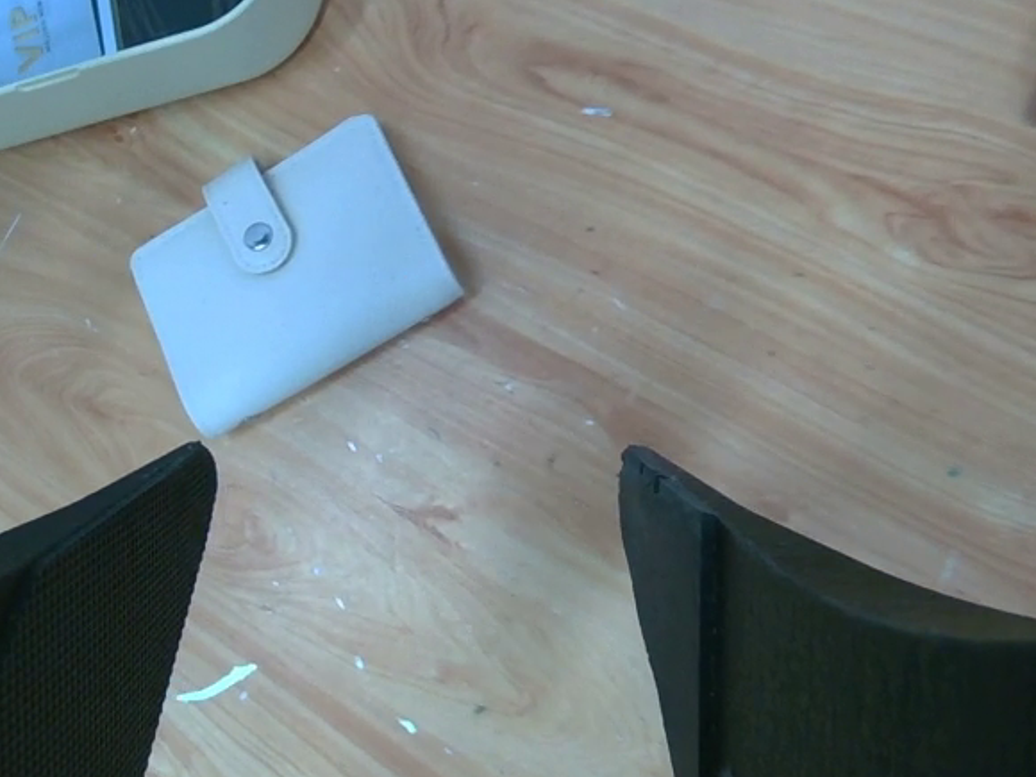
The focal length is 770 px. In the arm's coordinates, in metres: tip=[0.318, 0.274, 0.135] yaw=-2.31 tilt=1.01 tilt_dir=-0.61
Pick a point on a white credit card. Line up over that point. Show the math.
White credit card: at (29, 0)
Spot straight below the gripper: (500, 465)
Offset right in the picture ≈ -0.183 m
Offset up in the picture ≈ 0.183 m
Picture right, in the arm's axes = (cos(yaw), sin(yaw)) = (cos(-2.31), sin(-2.31)) = (-0.674, -0.739)
Picture up, in the arm's axes = (-sin(yaw), cos(yaw)) = (0.739, -0.674)
Move = offset right · picture right + offset up · picture up = -0.183 · (-0.674, -0.739) + 0.183 · (0.739, -0.674) = (0.259, 0.012) m
Goal = tip + move = (0.318, 0.274) + (0.259, 0.012) = (0.577, 0.286) m
Distance to move = √(0.259² + 0.012²) = 0.259 m
Already lined up (within 0.02 m)? 0.259 ≥ 0.02, so no
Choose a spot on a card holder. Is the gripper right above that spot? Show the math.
Card holder: at (299, 274)
Spot straight below the gripper: (500, 465)
Offset right in the picture ≈ -0.064 m
Offset up in the picture ≈ 0.065 m
Picture right, in the arm's axes = (cos(yaw), sin(yaw)) = (cos(-2.31), sin(-2.31)) = (-0.674, -0.739)
Picture up, in the arm's axes = (-sin(yaw), cos(yaw)) = (0.739, -0.674)
Move = offset right · picture right + offset up · picture up = -0.064 · (-0.674, -0.739) + 0.065 · (0.739, -0.674) = (0.091, 0.003) m
Goal = tip + move = (0.318, 0.274) + (0.091, 0.003) = (0.409, 0.277) m
Distance to move = √(0.091² + 0.003²) = 0.091 m
Lined up (within 0.02 m)? 0.091 ≥ 0.02, so no
